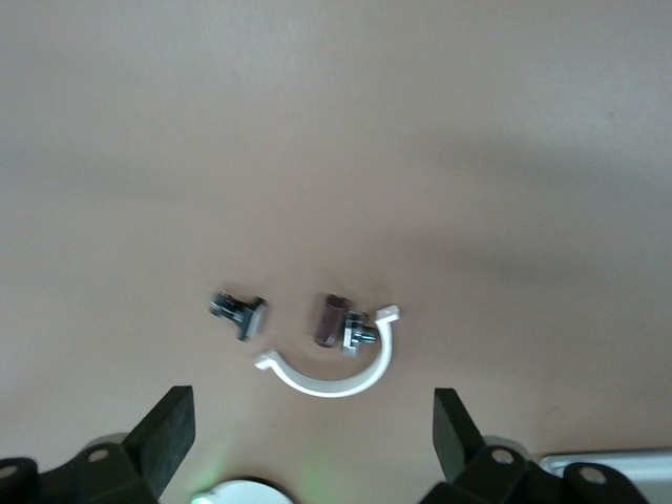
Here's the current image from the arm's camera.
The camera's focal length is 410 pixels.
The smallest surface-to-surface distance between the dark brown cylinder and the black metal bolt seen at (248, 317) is 6.9 cm.
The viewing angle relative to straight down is 22 degrees.
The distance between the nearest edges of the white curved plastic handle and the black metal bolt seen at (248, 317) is 3.5 cm.
